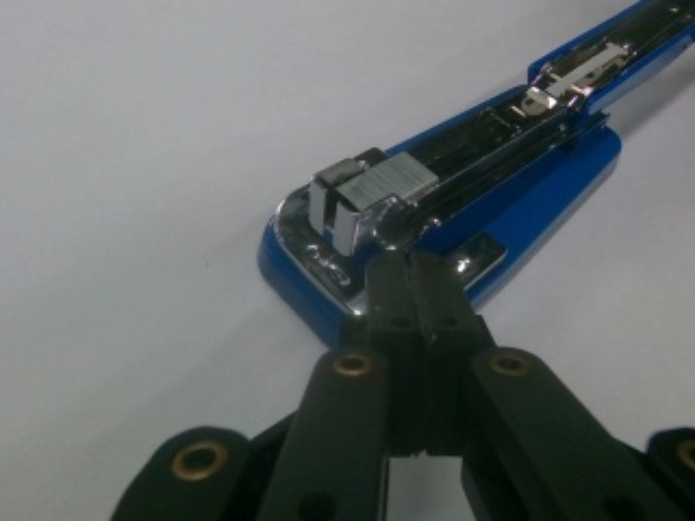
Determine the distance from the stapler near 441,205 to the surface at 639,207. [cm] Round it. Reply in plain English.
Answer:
Straight-line distance, the stapler near 441,205 to the surface at 639,207: 9 centimetres.
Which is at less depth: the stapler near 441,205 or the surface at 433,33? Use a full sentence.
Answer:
Comparing the stapler near 441,205 with the surface at 433,33, the nearer to the camera is the stapler near 441,205.
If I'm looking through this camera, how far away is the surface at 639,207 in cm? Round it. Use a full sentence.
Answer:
From the viewpoint of this photo, the surface at 639,207 is 17 centimetres away.
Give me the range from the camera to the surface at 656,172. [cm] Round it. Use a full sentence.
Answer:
From the lens, the surface at 656,172 is about 18 centimetres away.
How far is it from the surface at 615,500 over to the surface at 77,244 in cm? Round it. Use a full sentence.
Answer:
As the crow flies, the surface at 615,500 to the surface at 77,244 is 14 centimetres.
